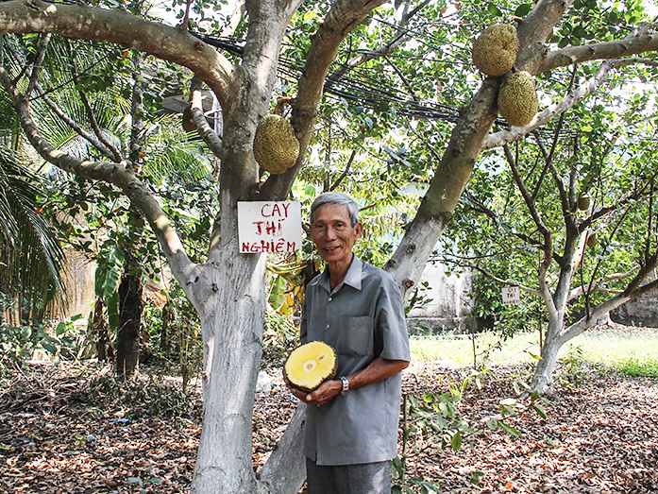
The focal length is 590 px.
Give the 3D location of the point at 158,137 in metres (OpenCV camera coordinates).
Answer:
(-1.99, -1.27, 6.90)

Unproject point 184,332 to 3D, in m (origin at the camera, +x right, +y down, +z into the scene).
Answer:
(-1.46, 0.86, 5.98)

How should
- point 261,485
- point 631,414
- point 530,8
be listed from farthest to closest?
point 631,414
point 530,8
point 261,485

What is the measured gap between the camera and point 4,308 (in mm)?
4420

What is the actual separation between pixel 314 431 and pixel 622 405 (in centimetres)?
567

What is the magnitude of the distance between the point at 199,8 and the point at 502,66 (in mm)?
3121

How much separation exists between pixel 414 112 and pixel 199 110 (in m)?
1.78

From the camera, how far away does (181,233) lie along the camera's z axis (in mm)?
4405

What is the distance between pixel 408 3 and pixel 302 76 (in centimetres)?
346

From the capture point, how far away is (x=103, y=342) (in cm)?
708

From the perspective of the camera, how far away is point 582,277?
6139 millimetres

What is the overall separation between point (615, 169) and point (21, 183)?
5902 millimetres

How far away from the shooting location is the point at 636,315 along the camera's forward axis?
1625 centimetres

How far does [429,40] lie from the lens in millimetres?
5552

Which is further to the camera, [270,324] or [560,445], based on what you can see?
[270,324]

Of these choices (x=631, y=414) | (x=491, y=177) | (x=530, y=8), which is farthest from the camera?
(x=491, y=177)

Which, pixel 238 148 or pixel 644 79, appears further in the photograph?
pixel 644 79

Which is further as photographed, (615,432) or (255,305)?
(615,432)

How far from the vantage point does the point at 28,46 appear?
4.49 metres

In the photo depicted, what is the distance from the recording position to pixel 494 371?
8549 millimetres

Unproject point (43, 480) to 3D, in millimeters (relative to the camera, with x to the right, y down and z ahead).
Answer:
(-1765, 1443, 3672)

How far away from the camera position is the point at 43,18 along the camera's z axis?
6.54ft

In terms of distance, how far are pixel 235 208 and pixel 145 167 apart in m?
4.20
